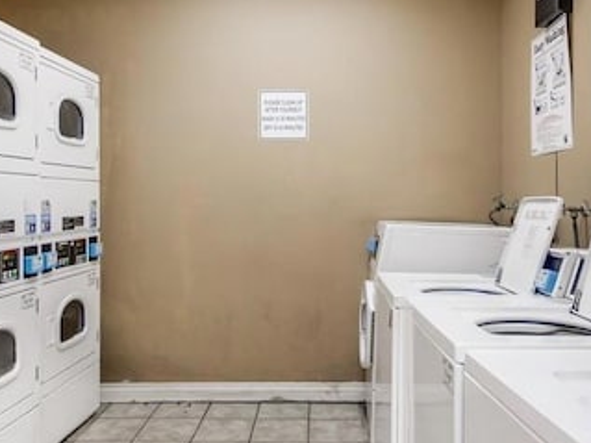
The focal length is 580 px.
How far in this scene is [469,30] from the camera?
346cm

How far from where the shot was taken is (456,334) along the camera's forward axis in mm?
1329

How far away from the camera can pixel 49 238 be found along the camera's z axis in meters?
2.74

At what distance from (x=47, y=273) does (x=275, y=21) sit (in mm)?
1939

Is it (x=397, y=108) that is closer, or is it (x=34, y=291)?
(x=34, y=291)

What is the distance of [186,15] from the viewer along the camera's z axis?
137 inches

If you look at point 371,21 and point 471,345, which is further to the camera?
point 371,21

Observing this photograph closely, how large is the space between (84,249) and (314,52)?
1.75 m

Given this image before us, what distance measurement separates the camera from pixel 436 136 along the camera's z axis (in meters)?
3.51

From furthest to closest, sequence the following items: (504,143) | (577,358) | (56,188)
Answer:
(504,143)
(56,188)
(577,358)

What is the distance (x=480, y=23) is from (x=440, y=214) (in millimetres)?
1183

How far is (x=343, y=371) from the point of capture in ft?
11.8

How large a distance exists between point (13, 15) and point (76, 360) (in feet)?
6.90

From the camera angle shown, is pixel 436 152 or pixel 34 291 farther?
pixel 436 152

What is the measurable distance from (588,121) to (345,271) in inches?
65.3

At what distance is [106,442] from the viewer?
304cm

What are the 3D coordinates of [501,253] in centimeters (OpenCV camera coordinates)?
(100, 15, 284)

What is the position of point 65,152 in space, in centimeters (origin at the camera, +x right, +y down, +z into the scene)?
(-114, -35, 288)

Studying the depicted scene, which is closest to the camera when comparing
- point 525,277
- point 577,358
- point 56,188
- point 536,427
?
point 536,427

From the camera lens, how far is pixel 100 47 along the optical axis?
3512 mm

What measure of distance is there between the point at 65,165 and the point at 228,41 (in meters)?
1.26

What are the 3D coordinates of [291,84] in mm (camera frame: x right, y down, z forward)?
(-23, -842, 3502)

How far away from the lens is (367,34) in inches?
137
